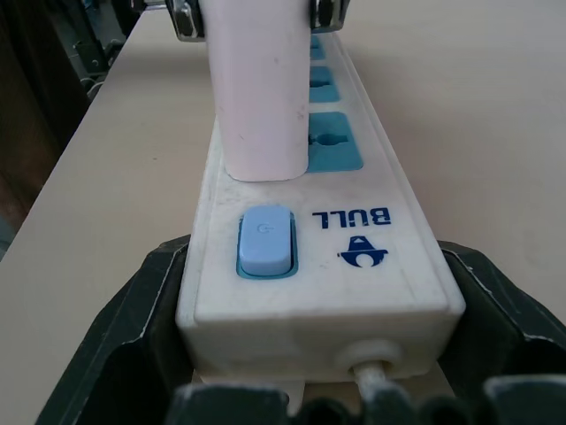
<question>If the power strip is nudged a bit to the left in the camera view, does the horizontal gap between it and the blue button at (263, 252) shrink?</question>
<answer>yes</answer>
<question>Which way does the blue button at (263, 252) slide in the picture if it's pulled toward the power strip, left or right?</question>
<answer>right</answer>
